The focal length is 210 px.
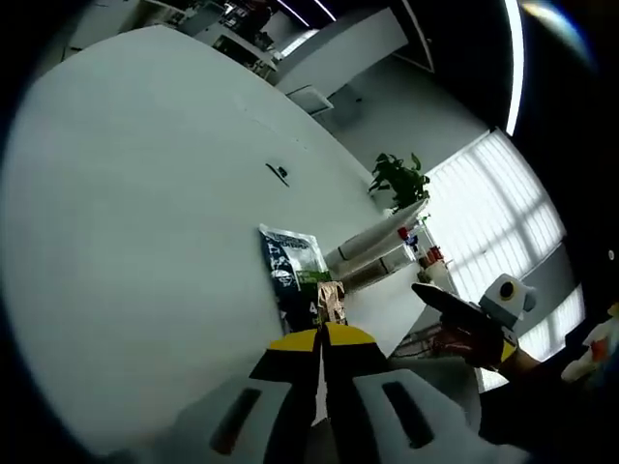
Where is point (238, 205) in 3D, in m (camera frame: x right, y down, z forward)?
(-0.095, -0.033, 0.246)

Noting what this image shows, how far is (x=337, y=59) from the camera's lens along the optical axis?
2059 millimetres

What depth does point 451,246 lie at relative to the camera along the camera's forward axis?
203.9cm

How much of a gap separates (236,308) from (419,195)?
1.048 metres

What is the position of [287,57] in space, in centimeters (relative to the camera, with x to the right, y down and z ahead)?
(-37.9, -254.9, 217.2)

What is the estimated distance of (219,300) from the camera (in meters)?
0.160

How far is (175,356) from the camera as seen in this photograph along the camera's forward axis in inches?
4.00

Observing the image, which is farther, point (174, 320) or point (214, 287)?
point (214, 287)

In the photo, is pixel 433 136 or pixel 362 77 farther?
pixel 362 77

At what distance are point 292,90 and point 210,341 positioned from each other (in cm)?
305.8

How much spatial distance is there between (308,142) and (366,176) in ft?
2.724

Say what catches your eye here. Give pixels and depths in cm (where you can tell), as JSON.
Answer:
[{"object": "potted plant", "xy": [401, 179], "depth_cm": 92.4}, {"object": "white table", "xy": [145, 214], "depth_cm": 13.8}, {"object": "small gold sachet", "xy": [332, 302]}, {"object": "green sachet", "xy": [290, 271], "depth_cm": 25.0}]

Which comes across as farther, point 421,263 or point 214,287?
point 421,263

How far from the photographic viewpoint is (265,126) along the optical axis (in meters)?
0.463

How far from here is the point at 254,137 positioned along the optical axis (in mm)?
382

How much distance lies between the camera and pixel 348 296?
13.12 inches

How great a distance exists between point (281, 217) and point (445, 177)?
8.618ft

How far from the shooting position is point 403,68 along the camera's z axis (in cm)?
253.5
